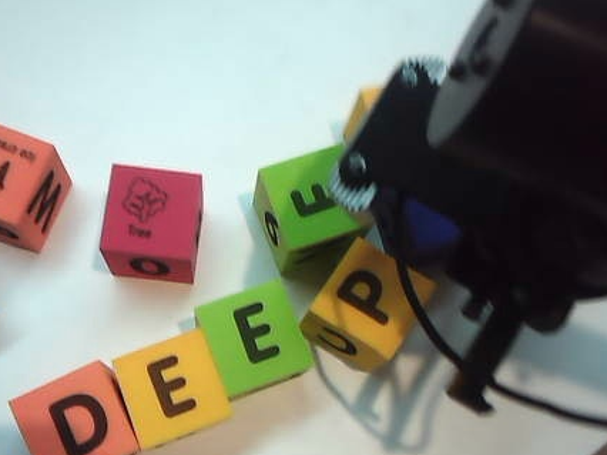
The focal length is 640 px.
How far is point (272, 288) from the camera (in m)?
0.344
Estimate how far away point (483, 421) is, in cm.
38.4
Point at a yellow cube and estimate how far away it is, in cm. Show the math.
Position in the image: (173, 387)
Edges: (126, 405), (217, 372)
Span in pixels = √((217 − 126)² + (405 − 372)²) = 97 px
True span ≈ 5.0 cm
Depth = focal length × true span ÷ span in pixels = 640 × 5.0 ÷ 97 = 33.0 cm
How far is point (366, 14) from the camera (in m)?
0.438
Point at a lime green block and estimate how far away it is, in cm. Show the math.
Position in the image: (258, 345)
Edges: (236, 294), (273, 383)
Span in pixels = √((273 − 236)² + (383 − 294)²) = 96 px
True span ≈ 5.1 cm
Depth = focal length × true span ÷ span in pixels = 640 × 5.1 ÷ 96 = 34.0 cm
